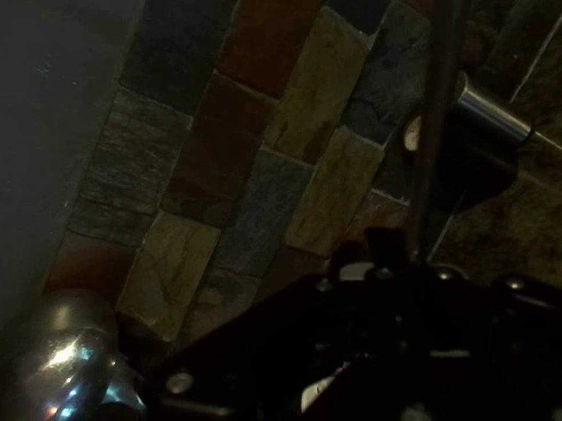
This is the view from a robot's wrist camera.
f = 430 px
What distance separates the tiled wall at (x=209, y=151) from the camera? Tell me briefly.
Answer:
In this image, the depth of the tiled wall at (x=209, y=151) is roughly 294 millimeters.
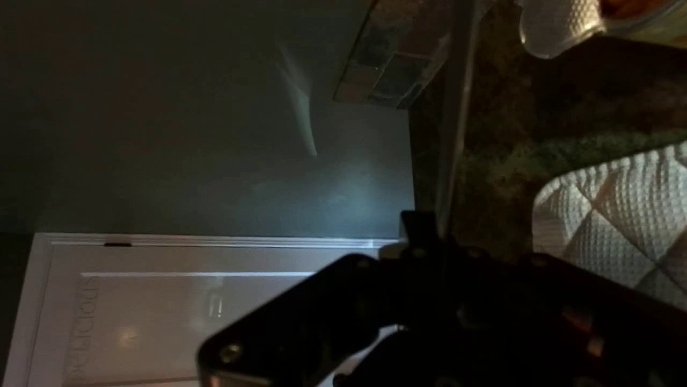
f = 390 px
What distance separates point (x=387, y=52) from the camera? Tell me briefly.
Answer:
In this image, the depth of point (x=387, y=52) is roughly 450 millimeters.
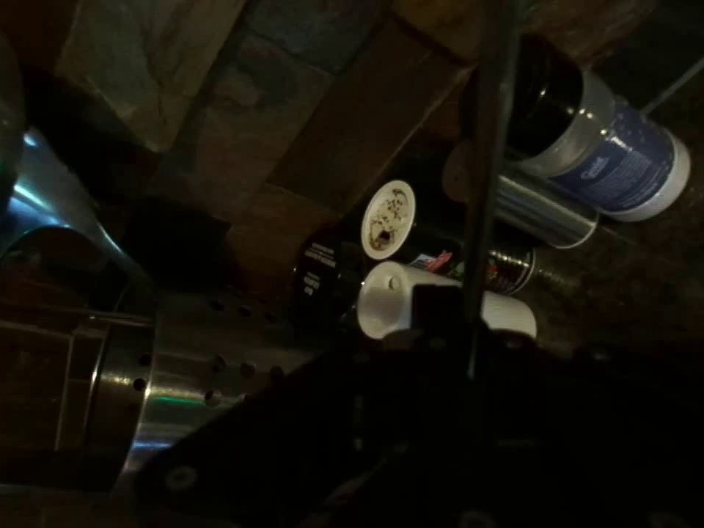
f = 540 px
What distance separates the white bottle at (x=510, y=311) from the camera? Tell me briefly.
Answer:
In this image, the depth of the white bottle at (x=510, y=311) is roughly 285 millimeters.
